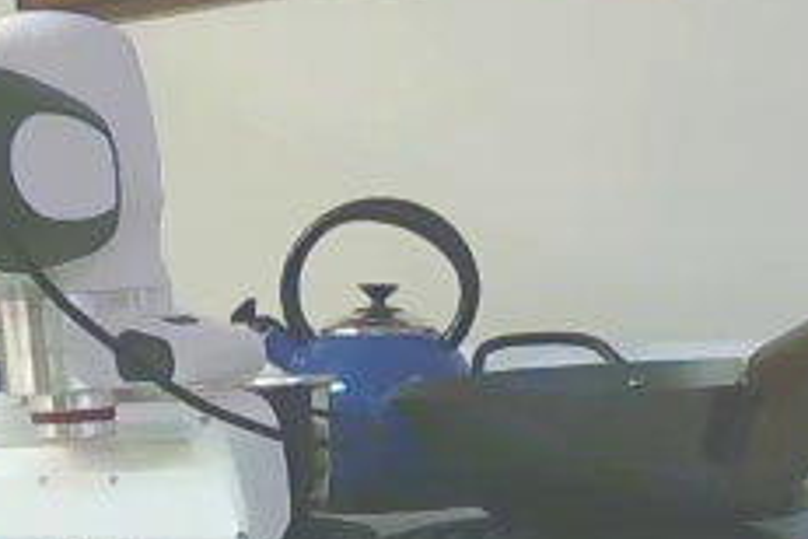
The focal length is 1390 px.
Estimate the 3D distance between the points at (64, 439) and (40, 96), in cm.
17.8
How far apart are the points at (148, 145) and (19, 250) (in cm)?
11.7
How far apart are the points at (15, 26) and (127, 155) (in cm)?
7.5
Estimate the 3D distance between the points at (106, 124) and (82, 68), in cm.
3.9
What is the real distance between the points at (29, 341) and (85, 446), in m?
0.06
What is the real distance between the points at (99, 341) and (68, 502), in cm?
9.0
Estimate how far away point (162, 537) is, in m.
0.65
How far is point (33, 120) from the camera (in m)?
0.56
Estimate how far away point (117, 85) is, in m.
0.64
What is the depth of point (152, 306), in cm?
65.6
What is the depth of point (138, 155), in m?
0.65
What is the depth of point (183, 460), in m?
0.64
